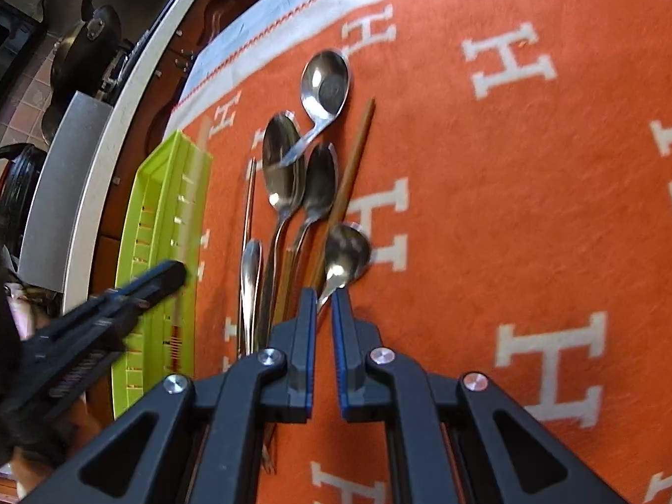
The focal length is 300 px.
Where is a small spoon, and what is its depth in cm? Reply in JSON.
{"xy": [346, 253], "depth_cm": 14.4}
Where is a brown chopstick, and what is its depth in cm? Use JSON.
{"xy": [356, 158], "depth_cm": 16.4}
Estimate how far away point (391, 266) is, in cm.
13.5
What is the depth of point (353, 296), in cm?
14.3
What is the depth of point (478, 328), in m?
0.102
